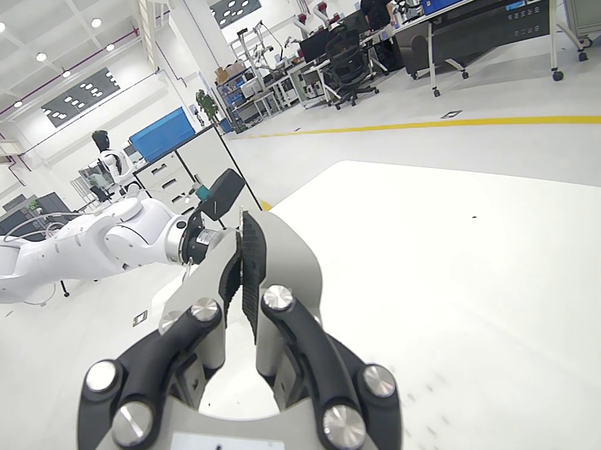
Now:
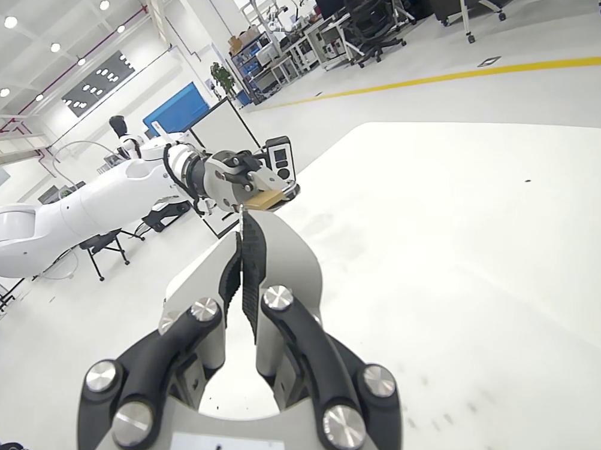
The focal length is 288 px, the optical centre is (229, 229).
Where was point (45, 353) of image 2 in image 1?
out of view
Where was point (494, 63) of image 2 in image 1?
[456, 115]
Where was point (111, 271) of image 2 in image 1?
[78, 288]
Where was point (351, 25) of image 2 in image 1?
[330, 70]
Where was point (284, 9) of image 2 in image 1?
[270, 48]
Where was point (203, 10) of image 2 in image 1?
[193, 40]
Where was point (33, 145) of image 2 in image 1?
[4, 150]
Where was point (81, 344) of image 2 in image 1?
[39, 363]
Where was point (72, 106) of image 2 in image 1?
[51, 116]
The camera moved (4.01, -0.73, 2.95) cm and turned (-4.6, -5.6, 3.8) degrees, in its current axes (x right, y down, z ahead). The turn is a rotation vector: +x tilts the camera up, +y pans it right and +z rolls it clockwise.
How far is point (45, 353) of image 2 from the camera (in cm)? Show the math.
In image 1: out of view, so can't triangulate
Depth ≈ 304.0 cm
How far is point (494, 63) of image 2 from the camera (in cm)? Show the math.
In image 1: (456, 115)
Lens distortion: too large to triangulate
Depth ≈ 189.6 cm
